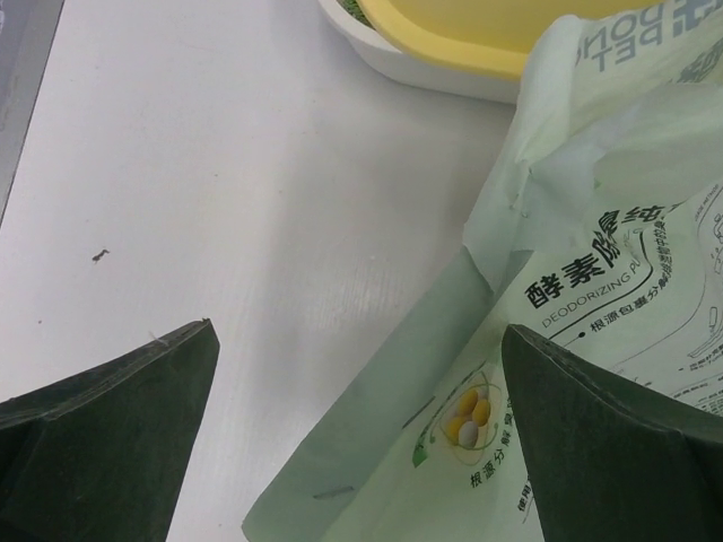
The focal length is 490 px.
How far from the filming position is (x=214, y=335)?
0.485 ft

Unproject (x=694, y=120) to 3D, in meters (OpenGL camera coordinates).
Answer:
(0.079, 0.036, -0.114)

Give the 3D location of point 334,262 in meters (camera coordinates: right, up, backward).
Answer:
(-0.017, 0.006, -0.325)

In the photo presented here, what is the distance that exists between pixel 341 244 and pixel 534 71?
0.21m

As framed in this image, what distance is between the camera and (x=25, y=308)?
0.33 m

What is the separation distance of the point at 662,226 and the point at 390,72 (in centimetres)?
20.3

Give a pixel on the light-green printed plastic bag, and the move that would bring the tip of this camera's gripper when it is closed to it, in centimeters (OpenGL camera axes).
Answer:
[613,282], offset (8.2, 1.4, -0.6)

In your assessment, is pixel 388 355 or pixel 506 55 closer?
pixel 388 355

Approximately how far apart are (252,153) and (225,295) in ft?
0.32

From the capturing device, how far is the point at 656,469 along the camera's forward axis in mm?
65

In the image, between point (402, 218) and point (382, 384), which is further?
point (402, 218)

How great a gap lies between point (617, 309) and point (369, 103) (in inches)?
9.03

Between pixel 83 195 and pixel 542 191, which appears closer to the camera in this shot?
pixel 542 191

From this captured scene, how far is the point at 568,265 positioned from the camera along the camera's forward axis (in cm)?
14.9

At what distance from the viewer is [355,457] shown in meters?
0.13

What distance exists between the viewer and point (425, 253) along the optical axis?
32.4cm

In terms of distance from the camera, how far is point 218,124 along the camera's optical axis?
33.7 centimetres

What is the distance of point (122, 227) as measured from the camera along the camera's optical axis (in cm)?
33.2
